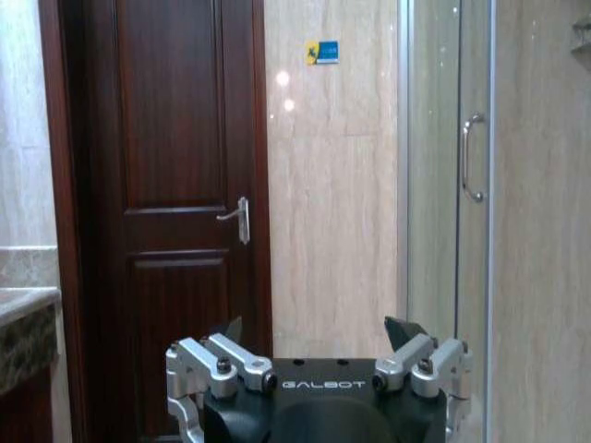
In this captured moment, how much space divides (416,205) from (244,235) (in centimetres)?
69.0

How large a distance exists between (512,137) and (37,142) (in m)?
1.844

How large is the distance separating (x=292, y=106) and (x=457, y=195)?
2.109 feet

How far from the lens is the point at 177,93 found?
1.229 metres

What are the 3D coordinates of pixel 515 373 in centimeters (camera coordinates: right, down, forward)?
(88.8, 45.5, 120.4)

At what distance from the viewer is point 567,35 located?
114.9 cm

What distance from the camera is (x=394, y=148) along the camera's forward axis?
1.160 meters

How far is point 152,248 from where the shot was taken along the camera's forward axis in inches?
49.22

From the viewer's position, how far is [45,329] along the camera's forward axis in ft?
3.614

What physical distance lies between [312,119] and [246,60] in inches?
13.50

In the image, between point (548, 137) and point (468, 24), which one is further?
point (548, 137)

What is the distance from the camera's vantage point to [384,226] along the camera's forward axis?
1.170m

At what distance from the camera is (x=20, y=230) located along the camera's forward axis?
3.753 ft

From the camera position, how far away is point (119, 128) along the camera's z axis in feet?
4.032

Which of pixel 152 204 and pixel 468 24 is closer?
pixel 468 24

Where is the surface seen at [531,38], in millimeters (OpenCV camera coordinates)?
(905, -543, 1151)

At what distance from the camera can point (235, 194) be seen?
124.6 centimetres

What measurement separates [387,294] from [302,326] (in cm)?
35.0

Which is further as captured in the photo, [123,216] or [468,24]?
[123,216]

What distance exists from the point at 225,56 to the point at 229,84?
8.5 cm

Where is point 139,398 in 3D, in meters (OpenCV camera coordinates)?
(-0.688, 0.565, 1.282)
